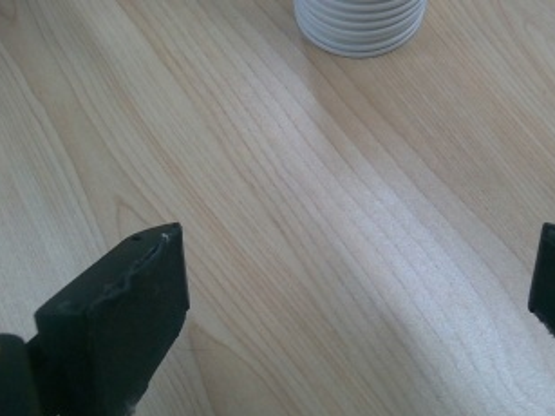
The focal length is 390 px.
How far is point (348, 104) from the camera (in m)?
0.203
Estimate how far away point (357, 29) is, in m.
0.193
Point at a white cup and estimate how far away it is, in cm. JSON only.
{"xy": [357, 28], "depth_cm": 19.2}
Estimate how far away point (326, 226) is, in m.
0.183
